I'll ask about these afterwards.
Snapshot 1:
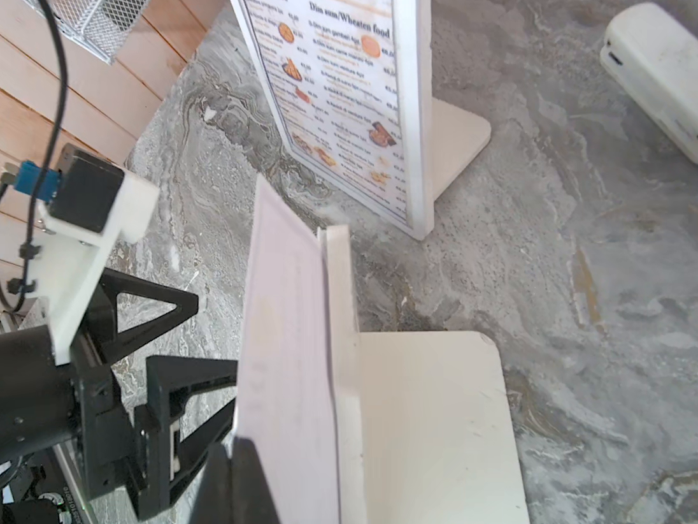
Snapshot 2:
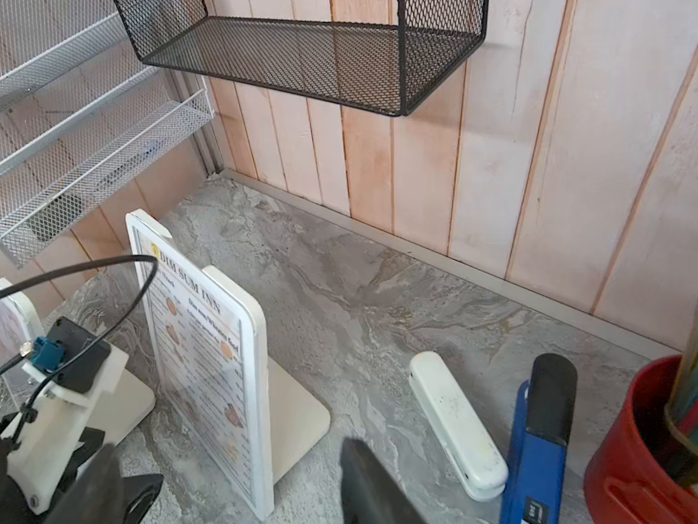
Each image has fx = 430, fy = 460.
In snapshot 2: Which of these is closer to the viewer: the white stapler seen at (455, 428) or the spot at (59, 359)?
the spot at (59, 359)
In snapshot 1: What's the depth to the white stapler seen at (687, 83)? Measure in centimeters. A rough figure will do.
31 cm
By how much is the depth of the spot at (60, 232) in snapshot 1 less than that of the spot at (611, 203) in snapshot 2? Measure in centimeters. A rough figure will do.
26 cm
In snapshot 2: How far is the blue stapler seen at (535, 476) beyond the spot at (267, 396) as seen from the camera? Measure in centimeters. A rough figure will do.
6 cm
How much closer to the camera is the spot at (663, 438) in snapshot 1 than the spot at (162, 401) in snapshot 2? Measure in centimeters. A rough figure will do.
14 cm
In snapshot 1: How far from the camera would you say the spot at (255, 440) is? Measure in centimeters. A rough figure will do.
10 cm
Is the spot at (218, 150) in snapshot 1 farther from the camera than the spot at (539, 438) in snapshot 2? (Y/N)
Y
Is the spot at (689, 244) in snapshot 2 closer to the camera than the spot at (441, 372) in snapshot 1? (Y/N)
N
